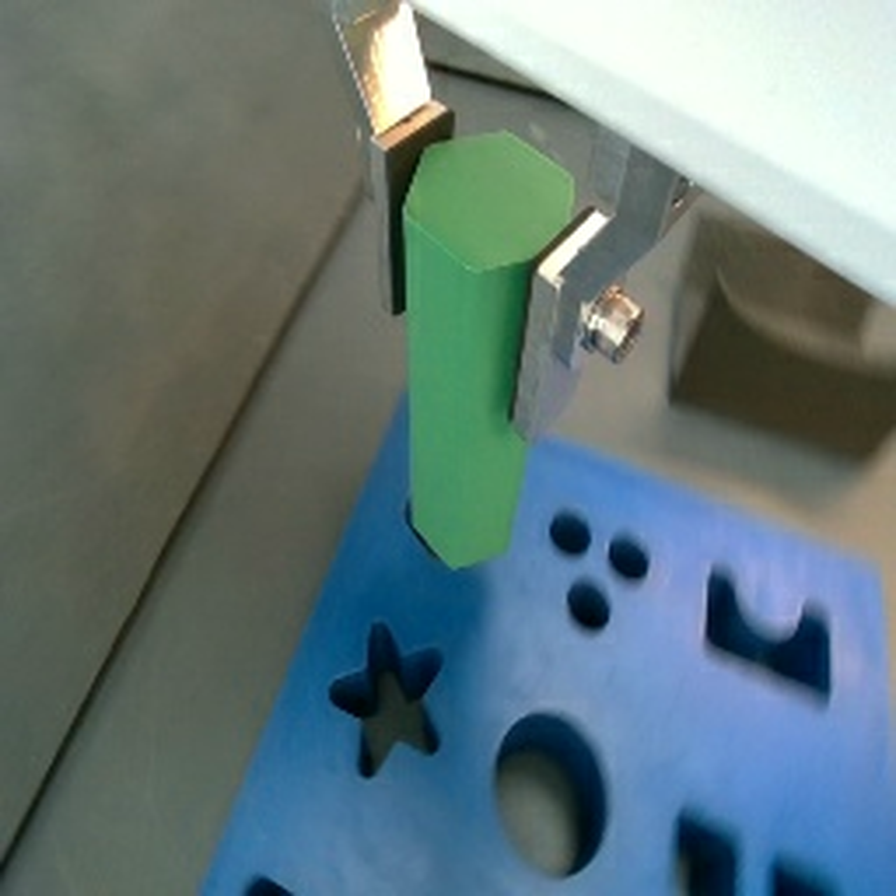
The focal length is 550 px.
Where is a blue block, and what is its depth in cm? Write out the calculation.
Location: (708, 680)
Edge pixels: (299, 652), (883, 652)
Span in the image = 883 - 299 = 584 px
Real span ~ 24.2 cm
Depth = focal length * real span / span in the image = 550 * 24.2 / 584 = 22.8 cm
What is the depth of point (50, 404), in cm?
25.2
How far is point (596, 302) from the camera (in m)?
0.11
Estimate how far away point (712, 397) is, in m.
0.33
